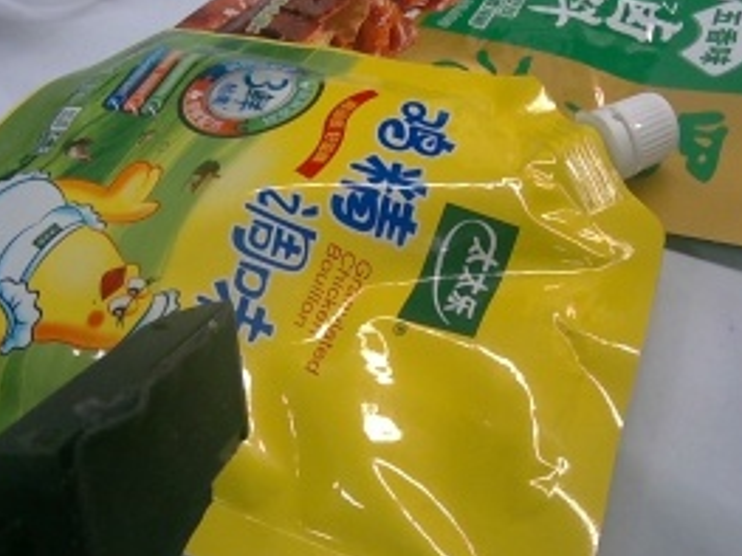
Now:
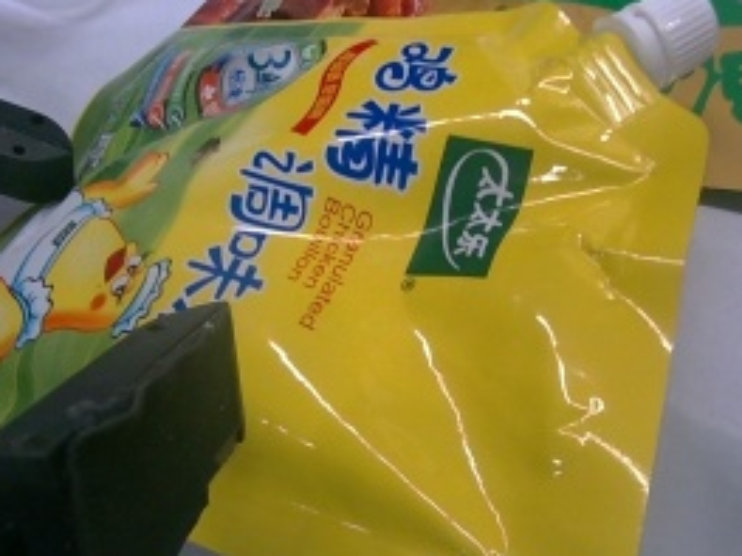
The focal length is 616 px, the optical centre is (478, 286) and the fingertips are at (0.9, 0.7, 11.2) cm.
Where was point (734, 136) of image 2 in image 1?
[687, 188]
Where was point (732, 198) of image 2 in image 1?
[682, 242]
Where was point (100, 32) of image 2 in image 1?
[82, 31]
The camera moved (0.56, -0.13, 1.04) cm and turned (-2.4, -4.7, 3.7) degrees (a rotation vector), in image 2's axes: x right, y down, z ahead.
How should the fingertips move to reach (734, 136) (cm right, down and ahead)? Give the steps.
Same point in image 1: (687, 188)
Lens distortion: small
Corrected for the turn = (687, 188) rotated by (2.4, 4.7, -3.7) degrees = (739, 142)
Disparity in y = 142 - 136 = 6 px, too small to triangulate
Estimated depth: about 15.6 cm
Right of the camera = (x - centre x) * depth / focal length = (734 - 478) * 15.6 / 616 = 6.5 cm
Down from the camera = (y - centre y) * depth / focal length = (136 - 286) * 15.6 / 616 = -3.8 cm
From the fingertips = (right, down, depth) - fingertips = (6.5, -3.8, 15.6) - (0.9, 0.7, 11.2) = (5.6, -4.5, 4.4) cm
Is that point where the fingertips would close? no
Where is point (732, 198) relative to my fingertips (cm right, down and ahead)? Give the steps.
Same point in image 1: (682, 242)
Lens distortion: small
Corrected for the turn = (682, 242) rotated by (2.4, 4.7, -3.7) degrees = (737, 199)
Disparity in x = 737 - 732 = 5 px, too small to triangulate
Estimated depth: about 15.2 cm
Right of the camera = (x - centre x) * depth / focal length = (732 - 478) * 15.2 / 616 = 6.3 cm
Down from the camera = (y - centre y) * depth / focal length = (198 - 286) * 15.2 / 616 = -2.2 cm
From the fingertips = (right, down, depth) - fingertips = (6.3, -2.2, 15.2) - (0.9, 0.7, 11.2) = (5.4, -2.9, 4.0) cm
Is that point where the fingertips would close? no
